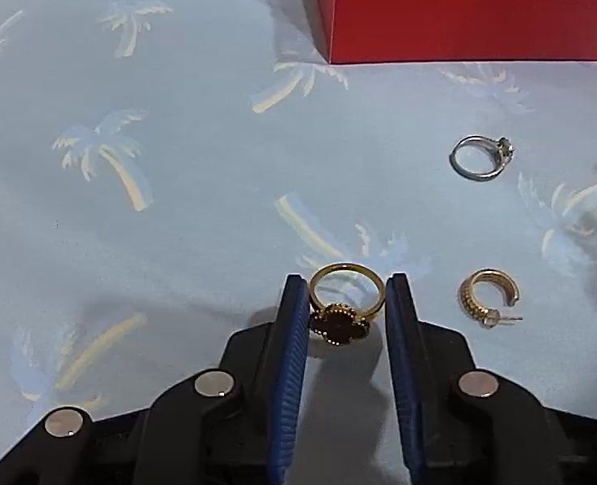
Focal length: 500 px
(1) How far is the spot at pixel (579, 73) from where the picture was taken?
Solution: Around 21 cm.
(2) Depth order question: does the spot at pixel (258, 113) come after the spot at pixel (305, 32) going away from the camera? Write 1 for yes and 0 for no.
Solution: 0
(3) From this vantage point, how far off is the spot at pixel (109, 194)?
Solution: Around 17 cm.
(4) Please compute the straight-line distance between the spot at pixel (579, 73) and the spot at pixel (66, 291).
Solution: Around 25 cm.
